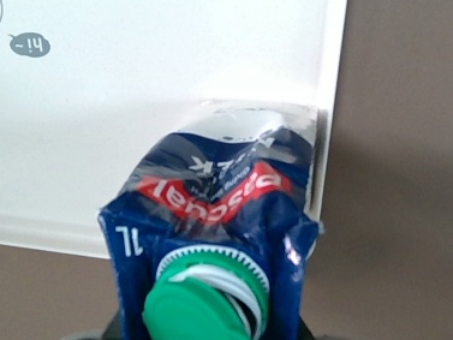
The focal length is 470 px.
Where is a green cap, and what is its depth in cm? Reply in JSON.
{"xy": [206, 330], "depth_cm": 10.4}
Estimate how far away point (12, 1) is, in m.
0.31
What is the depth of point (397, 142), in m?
0.30
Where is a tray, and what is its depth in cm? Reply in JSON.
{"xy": [97, 131], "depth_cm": 32.3}
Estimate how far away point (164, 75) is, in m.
0.31
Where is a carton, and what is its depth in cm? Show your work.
Pixel: (218, 203)
Endpoints: (113, 266), (305, 266)
Size in the image = 305 - 113 = 192 px
Real size ≈ 4.8 cm
Depth = focal length · real size / size in the image = 470 · 4.8 / 192 = 11.8 cm
